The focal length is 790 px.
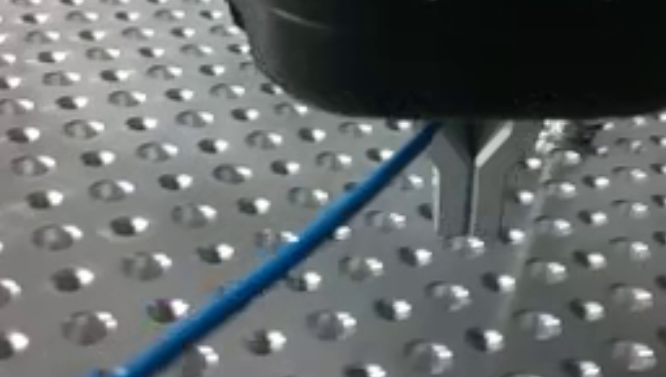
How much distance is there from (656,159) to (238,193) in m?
0.13

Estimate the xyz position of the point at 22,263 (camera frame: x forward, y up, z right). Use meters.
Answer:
(0.163, -0.015, -0.061)

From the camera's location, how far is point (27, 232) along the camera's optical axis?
17.1cm

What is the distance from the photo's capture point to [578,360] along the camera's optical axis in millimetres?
158

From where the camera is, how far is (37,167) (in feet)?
0.64

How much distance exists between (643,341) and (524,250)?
0.04 meters

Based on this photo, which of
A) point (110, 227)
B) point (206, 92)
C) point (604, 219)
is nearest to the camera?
point (110, 227)

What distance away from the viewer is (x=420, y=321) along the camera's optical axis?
16.3cm

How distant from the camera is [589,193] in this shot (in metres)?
0.22

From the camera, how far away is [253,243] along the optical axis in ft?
0.58

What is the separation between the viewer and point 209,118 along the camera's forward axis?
22.3cm

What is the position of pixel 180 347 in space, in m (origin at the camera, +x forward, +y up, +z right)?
(0.149, -0.029, -0.028)

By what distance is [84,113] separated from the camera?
0.21 metres

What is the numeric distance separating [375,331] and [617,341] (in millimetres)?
53

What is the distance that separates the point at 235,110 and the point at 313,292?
79 millimetres

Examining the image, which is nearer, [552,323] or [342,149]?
[552,323]

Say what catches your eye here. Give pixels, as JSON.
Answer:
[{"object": "blue cable", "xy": [240, 292]}]

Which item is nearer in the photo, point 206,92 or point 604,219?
point 604,219
